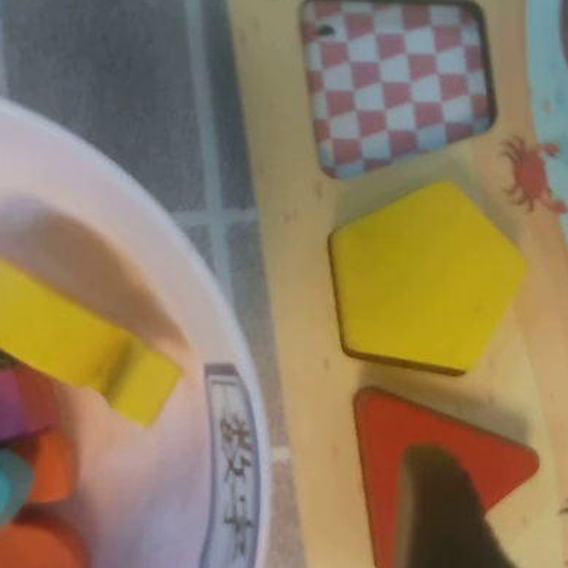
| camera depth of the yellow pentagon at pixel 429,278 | 0.165 meters |
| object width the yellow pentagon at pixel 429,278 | 0.036 meters |
